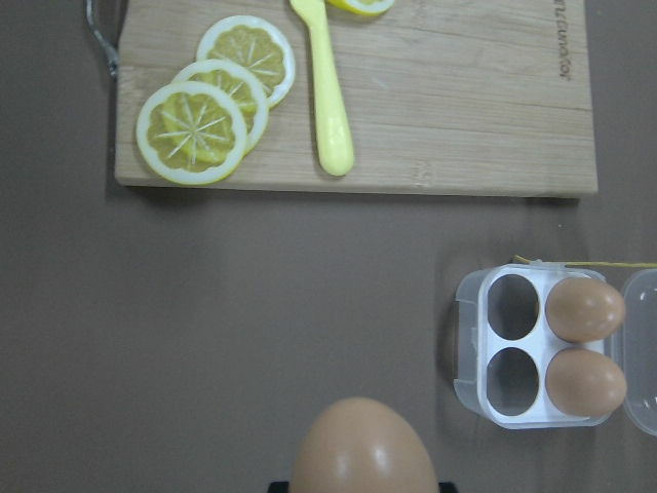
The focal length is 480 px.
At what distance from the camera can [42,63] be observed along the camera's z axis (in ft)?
0.890

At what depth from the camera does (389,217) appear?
1.058ft

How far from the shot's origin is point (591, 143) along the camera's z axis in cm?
35.6

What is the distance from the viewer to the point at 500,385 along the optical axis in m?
0.330

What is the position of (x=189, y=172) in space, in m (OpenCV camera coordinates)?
(-0.077, -0.043, 0.265)

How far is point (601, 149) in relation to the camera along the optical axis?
1.247 ft

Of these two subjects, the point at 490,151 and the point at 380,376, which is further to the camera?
the point at 490,151

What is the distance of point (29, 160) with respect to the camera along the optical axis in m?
0.265

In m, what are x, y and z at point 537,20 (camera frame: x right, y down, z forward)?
(0.155, -0.170, 0.353)

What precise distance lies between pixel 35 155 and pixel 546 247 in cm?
34.2

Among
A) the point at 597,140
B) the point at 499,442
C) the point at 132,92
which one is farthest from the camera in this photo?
the point at 597,140

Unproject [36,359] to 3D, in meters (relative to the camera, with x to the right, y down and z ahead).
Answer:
(-0.158, 0.060, 0.257)

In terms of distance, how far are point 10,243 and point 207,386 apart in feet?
0.438

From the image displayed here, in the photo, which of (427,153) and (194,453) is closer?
(194,453)

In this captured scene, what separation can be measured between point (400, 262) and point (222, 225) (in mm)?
120

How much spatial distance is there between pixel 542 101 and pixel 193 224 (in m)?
0.261

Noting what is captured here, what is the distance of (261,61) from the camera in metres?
0.286

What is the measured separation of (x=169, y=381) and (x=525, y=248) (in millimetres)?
259

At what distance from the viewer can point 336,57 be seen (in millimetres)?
304

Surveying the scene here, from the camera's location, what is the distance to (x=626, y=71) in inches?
15.63

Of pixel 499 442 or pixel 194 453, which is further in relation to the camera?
pixel 499 442

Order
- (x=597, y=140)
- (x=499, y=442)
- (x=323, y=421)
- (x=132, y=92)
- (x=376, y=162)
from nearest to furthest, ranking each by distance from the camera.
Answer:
(x=323, y=421) < (x=132, y=92) < (x=376, y=162) < (x=499, y=442) < (x=597, y=140)
